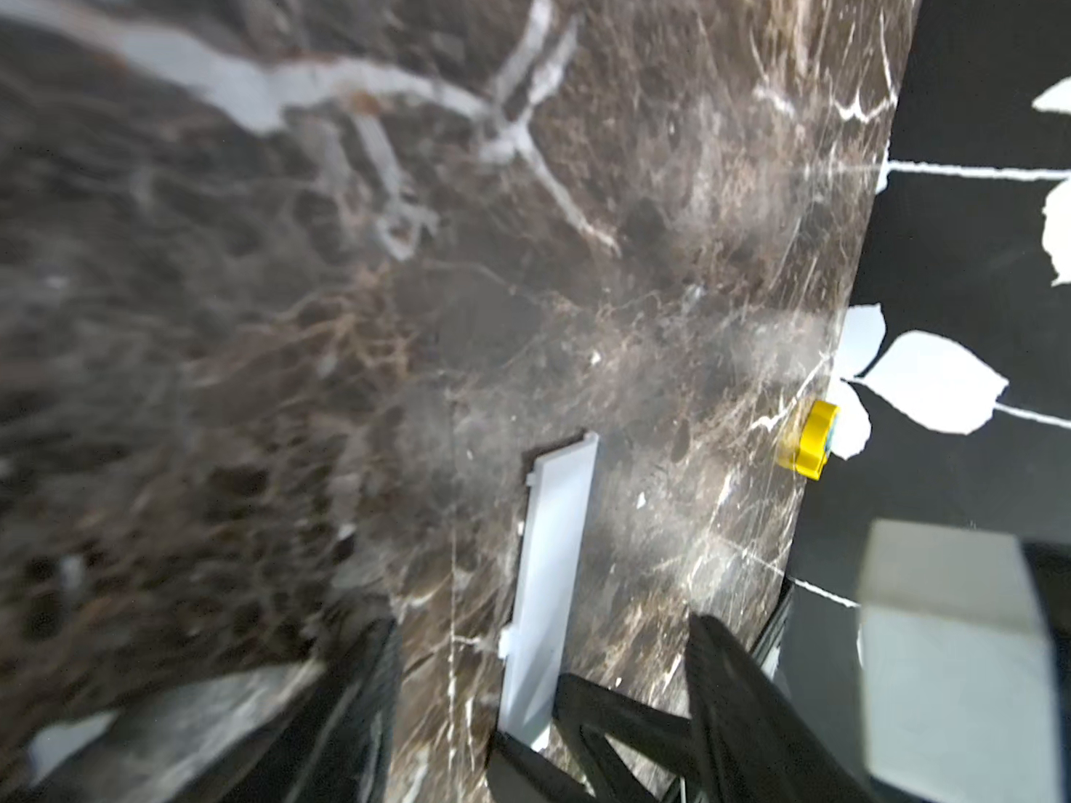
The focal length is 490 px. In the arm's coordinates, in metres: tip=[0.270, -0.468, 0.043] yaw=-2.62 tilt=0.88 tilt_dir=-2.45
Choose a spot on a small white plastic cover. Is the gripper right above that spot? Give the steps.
Small white plastic cover: pixel (559, 480)
Where the gripper would land: (457, 580)
Gap right in the image ~ 0.034 m
Gap up in the image ~ 0.008 m
Image right, in the arm's axes = (cos(yaw), sin(yaw)) = (cos(-2.62), sin(-2.62)) = (-0.867, -0.498)
Image up, in the arm's axes = (-sin(yaw), cos(yaw)) = (0.498, -0.867)
Move = gap right * image right + gap up * image up = 0.034 * (-0.867, -0.498) + 0.008 * (0.498, -0.867) = (-0.025, -0.024) m
Goal = tip + move = (0.270, -0.468) + (-0.025, -0.024) = (0.245, -0.492) m
Distance to move = sqrt((-0.025)**2 + (-0.024)**2) = 0.035 m
Lined up (within 0.02 m)? 0.035 >= 0.02, so no
